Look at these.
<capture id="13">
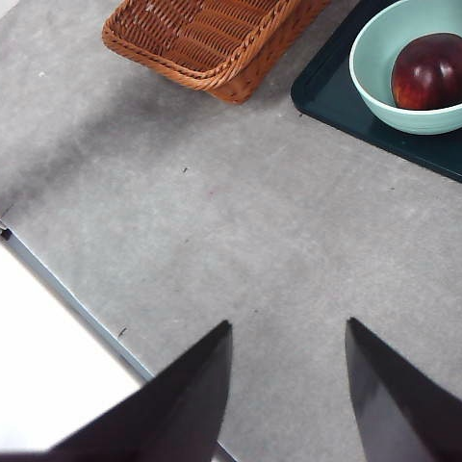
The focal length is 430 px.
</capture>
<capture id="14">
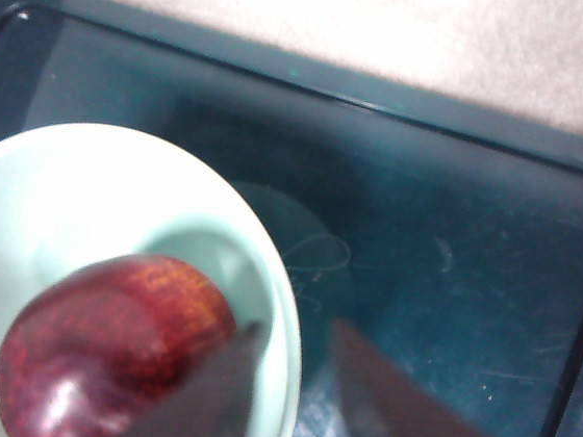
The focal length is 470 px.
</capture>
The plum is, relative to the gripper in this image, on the left.
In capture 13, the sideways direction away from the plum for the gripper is left.
